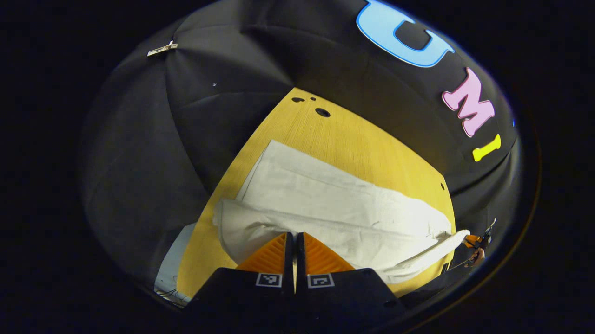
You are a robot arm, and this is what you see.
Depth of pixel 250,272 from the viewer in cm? 6.4 cm
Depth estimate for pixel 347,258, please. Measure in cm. 18.4 cm
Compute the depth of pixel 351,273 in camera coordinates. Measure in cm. 6.3 cm
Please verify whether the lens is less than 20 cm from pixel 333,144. no
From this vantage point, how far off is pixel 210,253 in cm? 14.0 cm
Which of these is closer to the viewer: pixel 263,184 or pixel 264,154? pixel 263,184
